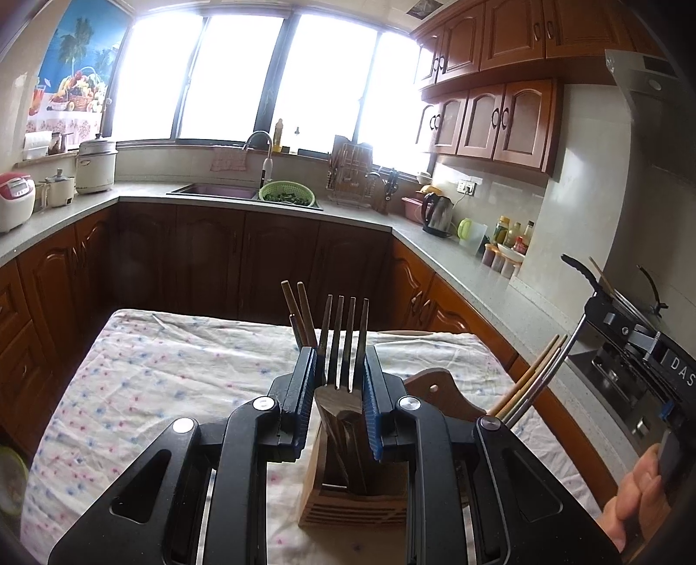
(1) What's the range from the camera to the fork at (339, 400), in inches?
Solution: 4.8
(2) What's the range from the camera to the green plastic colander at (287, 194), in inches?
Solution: 57.4
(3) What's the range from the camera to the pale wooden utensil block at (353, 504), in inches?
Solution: 5.6
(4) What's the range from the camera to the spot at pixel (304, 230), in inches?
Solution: 49.4
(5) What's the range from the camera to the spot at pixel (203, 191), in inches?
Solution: 55.2
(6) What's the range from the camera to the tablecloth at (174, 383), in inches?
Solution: 12.1
